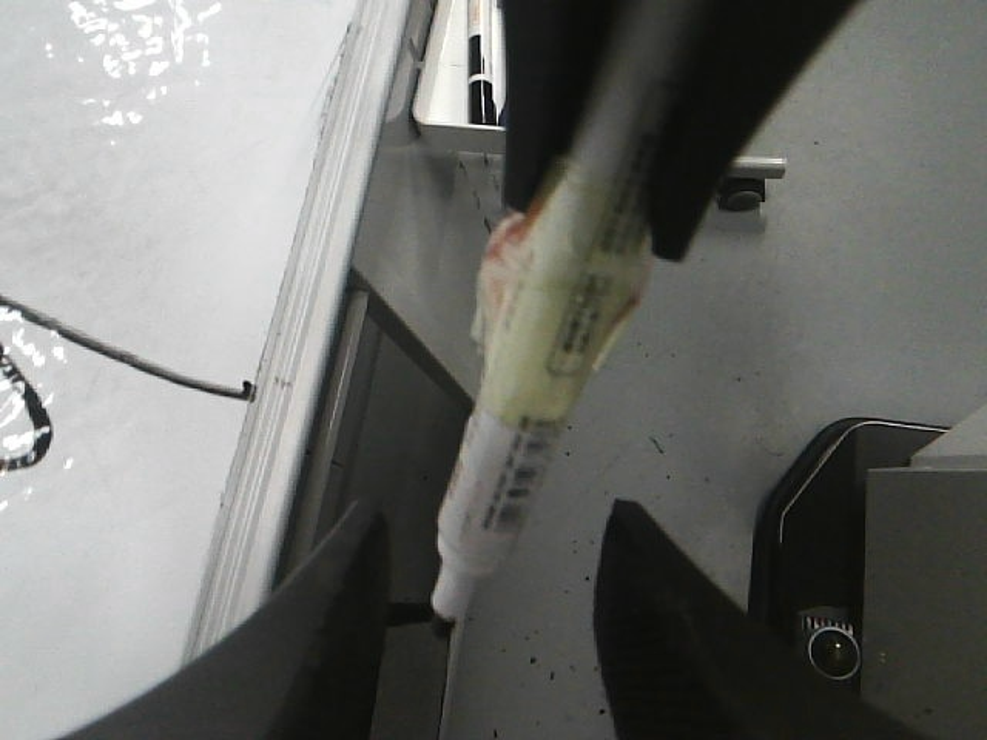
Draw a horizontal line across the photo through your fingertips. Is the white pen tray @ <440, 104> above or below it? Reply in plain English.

In the photo, the white pen tray @ <440, 104> is above the fingertips.

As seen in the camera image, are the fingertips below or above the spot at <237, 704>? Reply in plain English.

In the camera image, the fingertips are above the spot at <237, 704>.

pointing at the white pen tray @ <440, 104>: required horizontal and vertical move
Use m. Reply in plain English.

Just 0.026 m to the left and 0.045 m up.

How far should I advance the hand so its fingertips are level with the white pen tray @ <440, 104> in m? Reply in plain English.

0.367 m from the fingertips.

